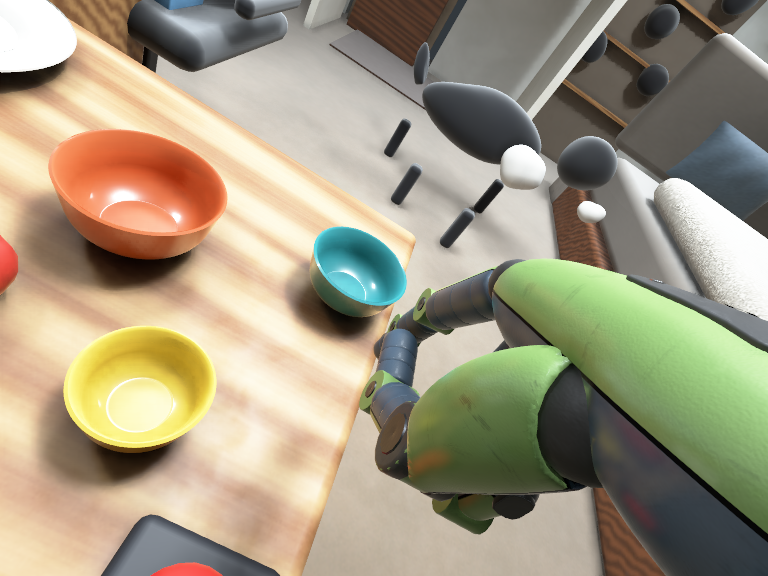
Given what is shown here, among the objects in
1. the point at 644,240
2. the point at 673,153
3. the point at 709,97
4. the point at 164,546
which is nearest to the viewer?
the point at 164,546

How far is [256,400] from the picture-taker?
26.7cm

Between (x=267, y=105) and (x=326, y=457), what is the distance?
6.965 feet

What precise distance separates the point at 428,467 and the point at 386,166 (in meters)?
2.270

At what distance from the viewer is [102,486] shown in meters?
0.203

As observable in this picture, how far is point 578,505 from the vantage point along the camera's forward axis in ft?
4.617

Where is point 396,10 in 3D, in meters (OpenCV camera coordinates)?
(0.099, -2.194, 3.359)

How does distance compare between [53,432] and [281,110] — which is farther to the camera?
[281,110]

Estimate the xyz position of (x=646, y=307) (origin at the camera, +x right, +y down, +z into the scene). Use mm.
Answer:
(46, 3, 74)

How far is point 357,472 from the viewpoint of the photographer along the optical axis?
1108mm

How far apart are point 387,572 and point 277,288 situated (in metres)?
0.938

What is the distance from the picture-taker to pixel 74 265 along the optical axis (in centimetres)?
26.5

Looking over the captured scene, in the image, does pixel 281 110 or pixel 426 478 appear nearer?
pixel 426 478

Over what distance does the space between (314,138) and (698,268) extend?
1776 millimetres

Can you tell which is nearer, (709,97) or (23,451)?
(23,451)

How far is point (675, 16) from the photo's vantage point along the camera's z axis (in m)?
3.010

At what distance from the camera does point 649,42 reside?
3.225 m

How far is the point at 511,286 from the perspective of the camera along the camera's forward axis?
0.109 metres

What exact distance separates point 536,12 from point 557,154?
45.39 inches

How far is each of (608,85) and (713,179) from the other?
146.1cm

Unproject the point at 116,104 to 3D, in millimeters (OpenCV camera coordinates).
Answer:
(-237, -162, 376)

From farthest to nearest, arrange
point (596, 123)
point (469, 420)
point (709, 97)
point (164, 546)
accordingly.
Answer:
point (596, 123) > point (709, 97) > point (164, 546) > point (469, 420)

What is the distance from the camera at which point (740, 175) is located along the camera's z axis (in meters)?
2.368
